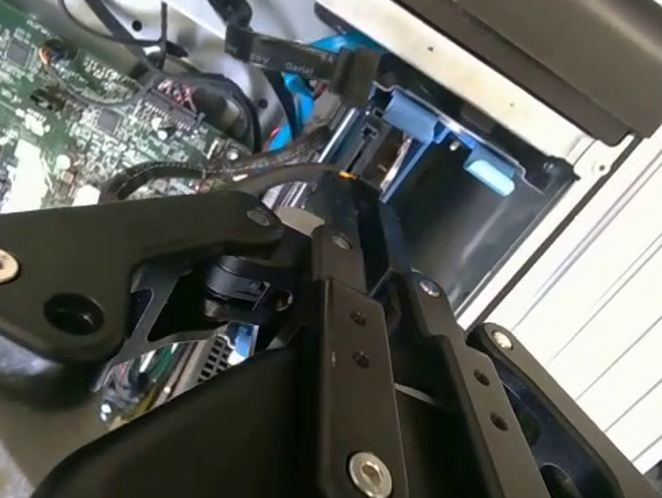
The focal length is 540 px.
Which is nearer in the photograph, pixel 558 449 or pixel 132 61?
pixel 558 449

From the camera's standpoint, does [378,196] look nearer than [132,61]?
Yes

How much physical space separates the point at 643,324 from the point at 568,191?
10.11 inches

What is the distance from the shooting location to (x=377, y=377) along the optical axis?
0.272 feet

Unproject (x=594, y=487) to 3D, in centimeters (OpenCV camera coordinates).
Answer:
(4.5, 4.0, 9.1)

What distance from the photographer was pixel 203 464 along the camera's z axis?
6.6cm

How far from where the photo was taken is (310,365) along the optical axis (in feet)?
0.27

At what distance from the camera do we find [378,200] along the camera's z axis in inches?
6.05

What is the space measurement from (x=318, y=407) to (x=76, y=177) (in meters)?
0.31

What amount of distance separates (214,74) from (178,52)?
2.3cm

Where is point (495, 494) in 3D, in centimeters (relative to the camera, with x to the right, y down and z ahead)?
(2.1, 3.2, 7.0)

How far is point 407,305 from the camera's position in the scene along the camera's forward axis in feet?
0.39

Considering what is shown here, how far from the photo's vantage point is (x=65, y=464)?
60mm

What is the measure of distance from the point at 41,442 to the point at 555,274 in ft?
1.13

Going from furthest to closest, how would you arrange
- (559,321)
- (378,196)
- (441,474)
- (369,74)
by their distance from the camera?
1. (559,321)
2. (378,196)
3. (369,74)
4. (441,474)

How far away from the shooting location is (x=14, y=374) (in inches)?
2.66

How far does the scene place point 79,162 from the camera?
1.076ft

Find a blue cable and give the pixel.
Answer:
(297, 87)
